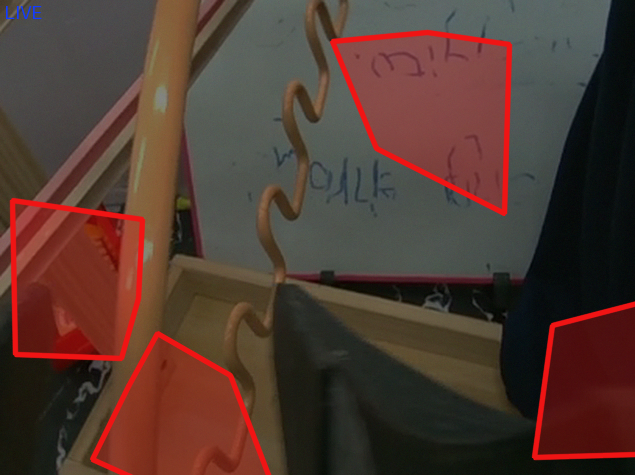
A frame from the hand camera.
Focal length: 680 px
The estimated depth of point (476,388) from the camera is 23.6 inches.
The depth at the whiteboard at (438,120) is 23.4 inches.
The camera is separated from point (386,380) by 3.7 inches.
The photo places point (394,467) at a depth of 3.2 inches.
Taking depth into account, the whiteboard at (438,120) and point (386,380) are 20.5 inches apart.
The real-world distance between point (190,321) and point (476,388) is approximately 10.6 inches.
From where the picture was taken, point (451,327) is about 23.2 inches away.
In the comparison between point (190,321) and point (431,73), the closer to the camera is point (431,73).
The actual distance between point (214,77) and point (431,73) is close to 7.5 inches.
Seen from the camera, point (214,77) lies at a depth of 24.3 inches.
